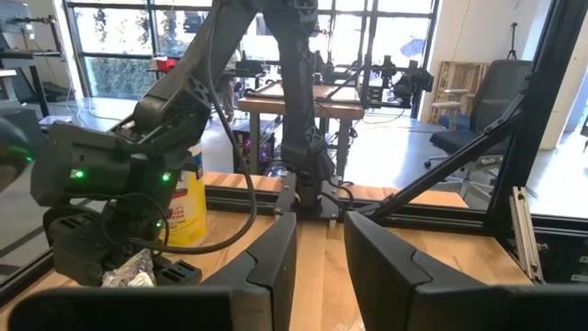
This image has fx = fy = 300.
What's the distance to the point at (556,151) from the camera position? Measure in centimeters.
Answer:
370.5 cm.
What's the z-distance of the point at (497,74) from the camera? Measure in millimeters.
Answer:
2371 mm.
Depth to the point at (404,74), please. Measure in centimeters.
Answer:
171.6 cm.
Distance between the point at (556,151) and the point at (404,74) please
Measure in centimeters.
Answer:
332.9 cm.
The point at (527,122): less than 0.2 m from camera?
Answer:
Nope.
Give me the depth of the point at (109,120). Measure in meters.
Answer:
3.930 m.
